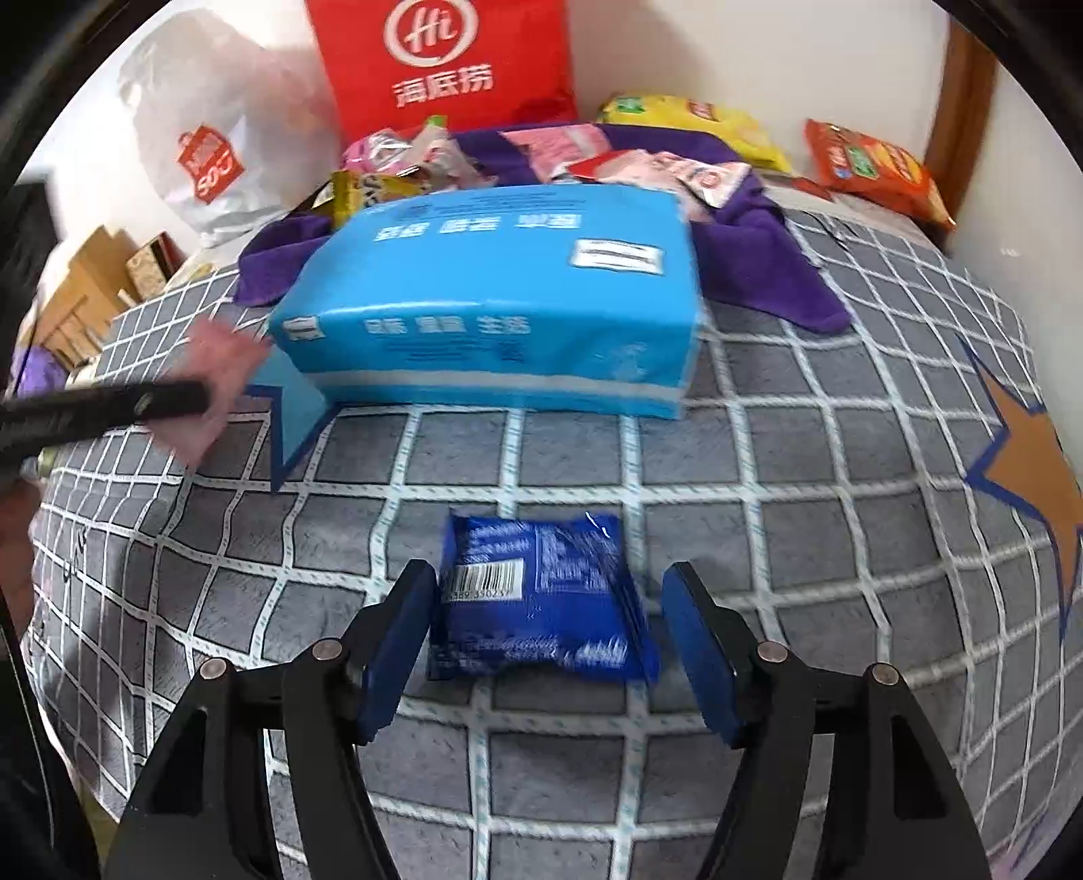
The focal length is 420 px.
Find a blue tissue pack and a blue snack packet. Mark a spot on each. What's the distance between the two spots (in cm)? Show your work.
Blue tissue pack: pixel (539, 298), depth ≈ 11.2 cm
Blue snack packet: pixel (524, 591), depth ≈ 10.9 cm
Gap in the image plane ≈ 8.1 cm
Depth gap = 11.2 - 10.9 = 0.3 cm
Distance = √(gap in the image plane² + depth gap²) = √(8.1² + 0.3²) = 8.1 cm
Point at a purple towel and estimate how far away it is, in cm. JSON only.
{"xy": [753, 264], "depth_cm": 16.5}
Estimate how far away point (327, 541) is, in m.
0.138
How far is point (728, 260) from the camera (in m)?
0.167
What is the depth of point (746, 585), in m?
0.119
